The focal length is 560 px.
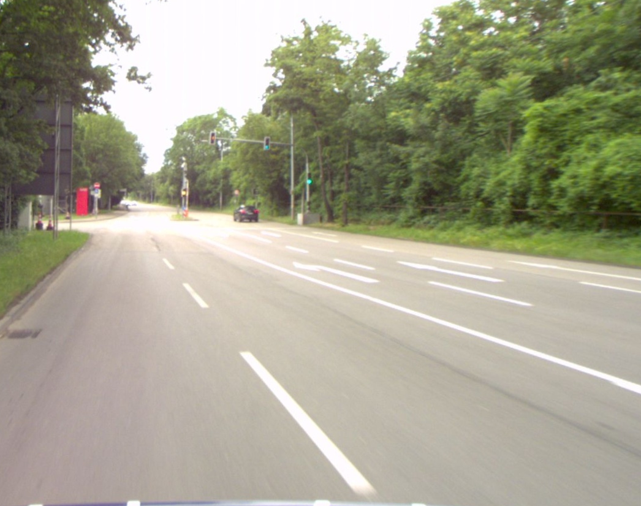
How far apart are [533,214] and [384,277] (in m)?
15.0

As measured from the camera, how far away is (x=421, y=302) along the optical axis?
33.2 ft

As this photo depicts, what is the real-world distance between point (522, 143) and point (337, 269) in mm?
15409

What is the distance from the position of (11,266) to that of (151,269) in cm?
370

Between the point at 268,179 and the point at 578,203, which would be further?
the point at 268,179

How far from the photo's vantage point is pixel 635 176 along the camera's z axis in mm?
19855

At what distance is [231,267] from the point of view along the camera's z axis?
579 inches

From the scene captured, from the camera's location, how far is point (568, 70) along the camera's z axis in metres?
32.9

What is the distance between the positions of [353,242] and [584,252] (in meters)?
8.11

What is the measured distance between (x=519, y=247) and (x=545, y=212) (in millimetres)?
2867

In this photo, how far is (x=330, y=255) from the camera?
61.7 ft

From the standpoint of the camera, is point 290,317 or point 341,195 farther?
point 341,195

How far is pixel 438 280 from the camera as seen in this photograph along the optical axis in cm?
1315

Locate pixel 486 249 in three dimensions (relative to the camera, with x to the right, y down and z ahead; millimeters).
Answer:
(5412, -211, 23189)

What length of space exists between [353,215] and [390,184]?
6357 mm

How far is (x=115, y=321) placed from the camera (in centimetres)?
813

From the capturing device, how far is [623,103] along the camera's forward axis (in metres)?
22.9

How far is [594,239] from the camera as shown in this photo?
2087 centimetres

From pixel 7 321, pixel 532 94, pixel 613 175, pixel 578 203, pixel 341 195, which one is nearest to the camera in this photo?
pixel 7 321

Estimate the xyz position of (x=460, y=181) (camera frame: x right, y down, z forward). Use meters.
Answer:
(5.90, -3.42, 29.47)

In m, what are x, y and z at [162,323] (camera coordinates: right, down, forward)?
(-2.35, 1.07, 8.07)

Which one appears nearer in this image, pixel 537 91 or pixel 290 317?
pixel 290 317

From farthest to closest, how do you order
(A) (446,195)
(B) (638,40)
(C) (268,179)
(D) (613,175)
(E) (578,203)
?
1. (C) (268,179)
2. (A) (446,195)
3. (B) (638,40)
4. (E) (578,203)
5. (D) (613,175)
